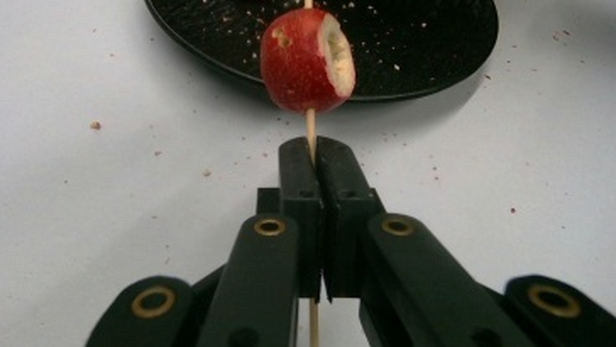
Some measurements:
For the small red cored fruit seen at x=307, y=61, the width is 0.9 inches.
